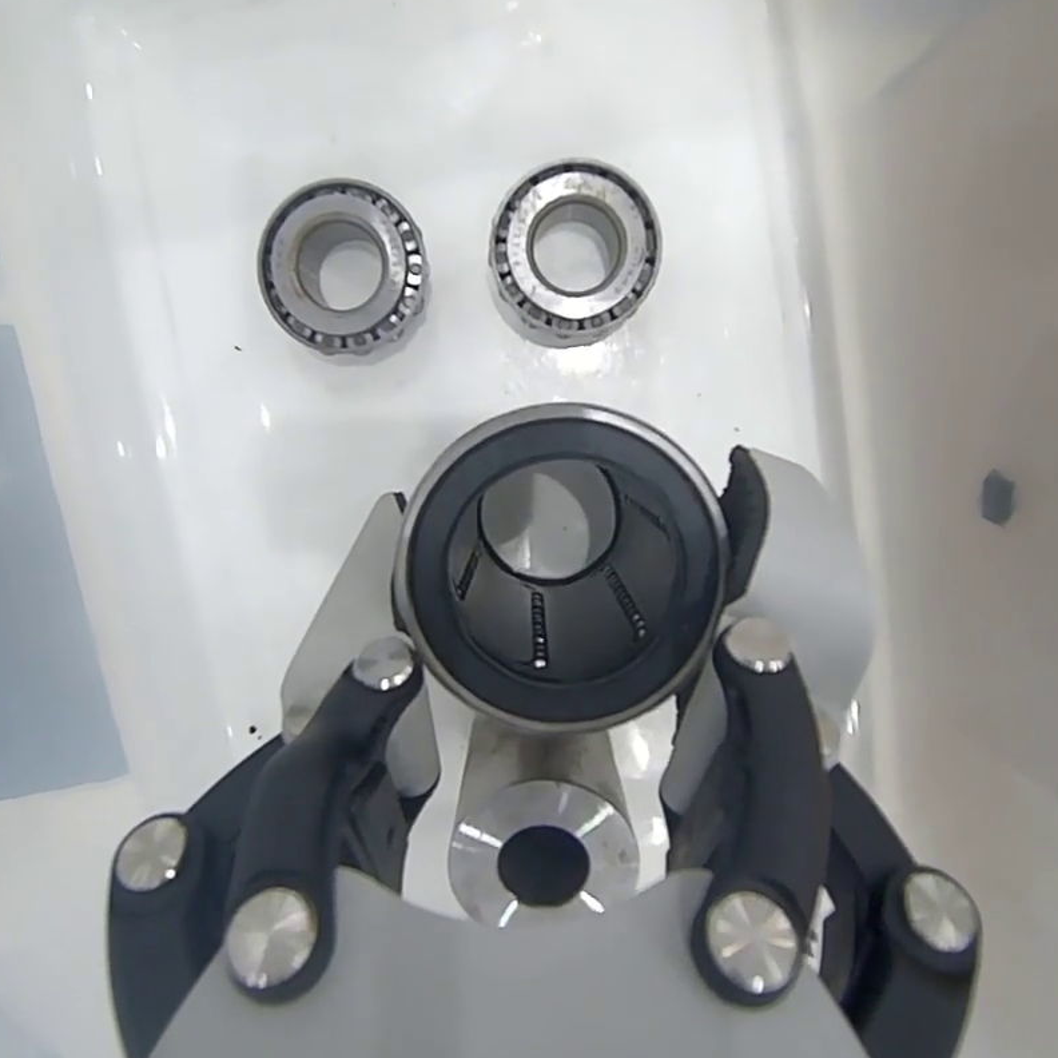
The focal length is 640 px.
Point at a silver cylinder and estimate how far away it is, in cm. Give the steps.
Pixel: (543, 850)
Edges: (457, 817), (636, 840)
Apparent span = sqrt((636 - 457)^2 + (840 - 817)^2) = 180 px
Actual span ≈ 3.5 cm
Depth = focal length * actual span / apparent span = 640 * 3.5 / 180 = 12.4 cm
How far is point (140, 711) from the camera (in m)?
0.17
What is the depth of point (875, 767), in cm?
16.8
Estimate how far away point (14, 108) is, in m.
0.15
